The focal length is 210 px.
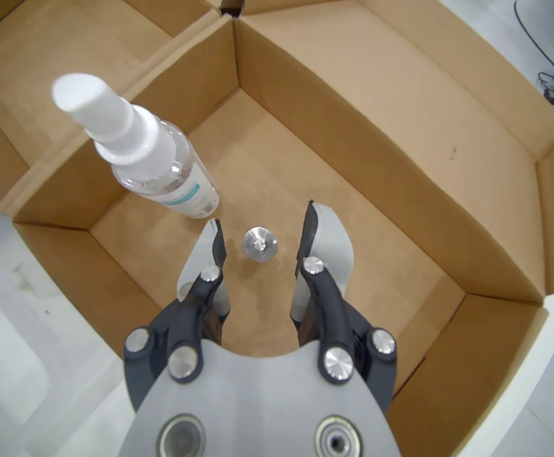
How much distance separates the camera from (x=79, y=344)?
17.3 cm

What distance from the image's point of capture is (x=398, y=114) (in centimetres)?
14.6

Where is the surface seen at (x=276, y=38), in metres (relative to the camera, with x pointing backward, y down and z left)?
(-0.143, -0.131, -0.005)

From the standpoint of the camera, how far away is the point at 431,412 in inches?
5.55

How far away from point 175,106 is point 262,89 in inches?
3.06

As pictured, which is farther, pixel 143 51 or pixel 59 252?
pixel 143 51

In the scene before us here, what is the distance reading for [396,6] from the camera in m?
0.221

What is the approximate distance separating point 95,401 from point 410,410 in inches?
10.79

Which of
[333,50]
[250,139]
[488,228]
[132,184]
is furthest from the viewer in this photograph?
[250,139]

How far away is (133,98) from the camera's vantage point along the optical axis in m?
0.134

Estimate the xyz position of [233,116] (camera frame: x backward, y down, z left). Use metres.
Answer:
(-0.201, -0.101, 0.035)

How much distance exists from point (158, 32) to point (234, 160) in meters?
0.173

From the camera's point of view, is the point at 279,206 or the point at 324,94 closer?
the point at 324,94

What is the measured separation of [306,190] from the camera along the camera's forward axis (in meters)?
0.195

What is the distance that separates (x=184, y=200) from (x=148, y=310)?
10.3 centimetres

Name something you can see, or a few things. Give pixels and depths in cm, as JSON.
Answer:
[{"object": "box", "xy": [390, 129], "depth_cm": 13.8}, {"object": "spray bottle", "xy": [161, 172], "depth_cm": 9.2}]

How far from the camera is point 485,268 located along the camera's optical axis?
5.95 inches

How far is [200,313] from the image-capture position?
72mm
